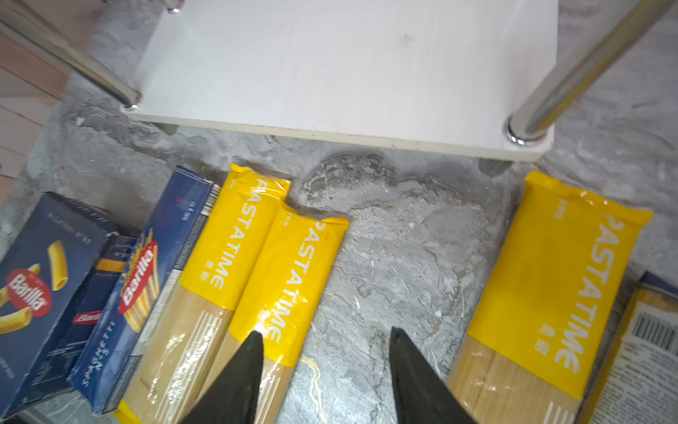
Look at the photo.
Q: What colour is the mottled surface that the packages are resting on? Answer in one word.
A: Grey
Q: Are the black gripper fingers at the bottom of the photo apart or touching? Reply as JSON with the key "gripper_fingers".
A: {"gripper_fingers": "apart"}
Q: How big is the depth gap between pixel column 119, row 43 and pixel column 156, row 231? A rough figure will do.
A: 204 mm
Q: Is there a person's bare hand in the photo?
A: No, there isn't.
